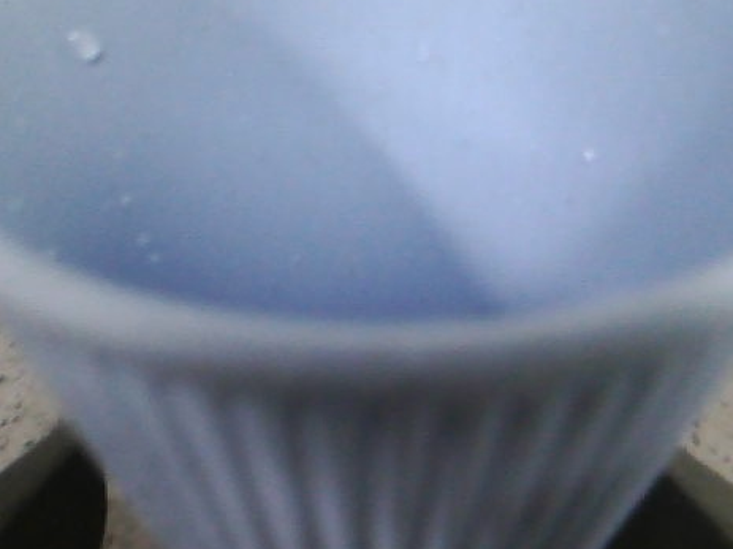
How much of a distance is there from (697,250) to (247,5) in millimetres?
64

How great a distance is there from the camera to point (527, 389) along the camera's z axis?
0.157 feet

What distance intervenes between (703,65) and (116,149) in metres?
0.068

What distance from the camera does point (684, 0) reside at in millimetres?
85

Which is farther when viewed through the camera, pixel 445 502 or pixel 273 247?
pixel 273 247

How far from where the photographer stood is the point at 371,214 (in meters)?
0.130

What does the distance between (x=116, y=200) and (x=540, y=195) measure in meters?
0.060

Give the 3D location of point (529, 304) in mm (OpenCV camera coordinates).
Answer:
(27, 5, 128)

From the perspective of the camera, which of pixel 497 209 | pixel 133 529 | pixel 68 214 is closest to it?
pixel 68 214

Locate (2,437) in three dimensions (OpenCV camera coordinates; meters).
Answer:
(-0.076, 0.034, 0.163)

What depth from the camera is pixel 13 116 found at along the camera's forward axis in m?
0.076

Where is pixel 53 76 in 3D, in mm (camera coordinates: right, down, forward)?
(-33, -21, 83)

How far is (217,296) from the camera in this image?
12.4 centimetres

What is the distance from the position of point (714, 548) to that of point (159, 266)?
0.255ft

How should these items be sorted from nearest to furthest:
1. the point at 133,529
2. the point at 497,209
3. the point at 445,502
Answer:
the point at 445,502 → the point at 497,209 → the point at 133,529

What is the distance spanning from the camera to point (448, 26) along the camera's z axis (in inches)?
4.21

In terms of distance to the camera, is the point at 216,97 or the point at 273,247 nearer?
the point at 216,97

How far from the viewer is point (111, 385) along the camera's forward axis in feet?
0.167

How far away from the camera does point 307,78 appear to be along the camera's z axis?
4.42 inches

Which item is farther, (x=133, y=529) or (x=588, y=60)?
(x=133, y=529)

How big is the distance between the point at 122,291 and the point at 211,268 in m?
0.018

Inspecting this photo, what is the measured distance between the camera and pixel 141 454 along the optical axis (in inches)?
2.40

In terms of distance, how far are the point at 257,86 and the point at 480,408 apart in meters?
0.074
